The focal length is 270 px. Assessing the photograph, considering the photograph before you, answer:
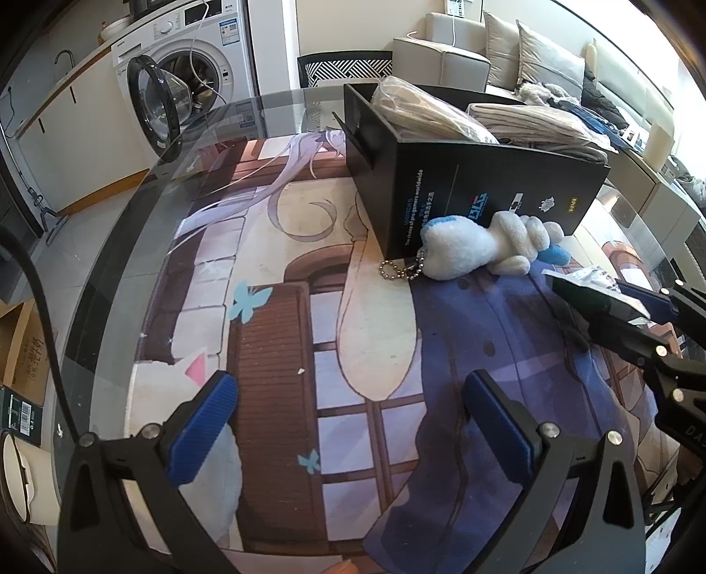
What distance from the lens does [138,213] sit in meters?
0.207

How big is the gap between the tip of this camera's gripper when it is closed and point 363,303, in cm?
3.1

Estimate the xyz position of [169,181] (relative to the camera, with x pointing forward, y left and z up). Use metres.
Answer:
(0.232, 0.201, 0.124)

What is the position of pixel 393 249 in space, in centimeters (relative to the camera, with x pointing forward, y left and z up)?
(14.9, -2.4, 2.4)

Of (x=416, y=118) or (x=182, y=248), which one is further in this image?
(x=182, y=248)

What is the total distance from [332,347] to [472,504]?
0.101m

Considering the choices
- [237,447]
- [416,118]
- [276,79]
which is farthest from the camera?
[276,79]

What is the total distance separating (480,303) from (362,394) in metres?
0.081

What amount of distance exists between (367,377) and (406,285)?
0.055 metres

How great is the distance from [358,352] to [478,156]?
0.108m

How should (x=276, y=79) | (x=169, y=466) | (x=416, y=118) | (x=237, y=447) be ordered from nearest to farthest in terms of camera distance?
(x=169, y=466) < (x=237, y=447) < (x=416, y=118) < (x=276, y=79)

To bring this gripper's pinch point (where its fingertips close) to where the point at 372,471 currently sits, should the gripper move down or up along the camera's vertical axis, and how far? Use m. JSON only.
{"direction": "down", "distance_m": 0.039}

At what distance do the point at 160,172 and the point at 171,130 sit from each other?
61.0 cm

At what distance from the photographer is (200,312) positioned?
0.138 meters

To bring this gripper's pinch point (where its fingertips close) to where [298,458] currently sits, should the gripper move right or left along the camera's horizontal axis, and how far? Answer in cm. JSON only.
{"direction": "left", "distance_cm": 2.2}

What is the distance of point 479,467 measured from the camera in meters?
0.091

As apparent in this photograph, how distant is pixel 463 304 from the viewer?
5.43 inches

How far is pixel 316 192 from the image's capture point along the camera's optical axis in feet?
0.638

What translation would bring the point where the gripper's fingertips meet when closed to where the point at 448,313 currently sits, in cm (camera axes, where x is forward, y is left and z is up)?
(0.5, -5.1, 2.4)

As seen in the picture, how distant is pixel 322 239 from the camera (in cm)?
16.6

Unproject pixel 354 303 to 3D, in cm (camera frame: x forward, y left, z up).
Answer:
(14.0, -0.2, -0.5)

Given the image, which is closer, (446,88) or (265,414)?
(265,414)

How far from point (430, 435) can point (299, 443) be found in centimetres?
5.7

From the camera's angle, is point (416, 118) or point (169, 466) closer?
point (169, 466)

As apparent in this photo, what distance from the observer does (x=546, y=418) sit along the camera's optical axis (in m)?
0.099

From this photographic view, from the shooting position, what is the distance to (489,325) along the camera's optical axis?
0.131 m

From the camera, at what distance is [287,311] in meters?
0.138
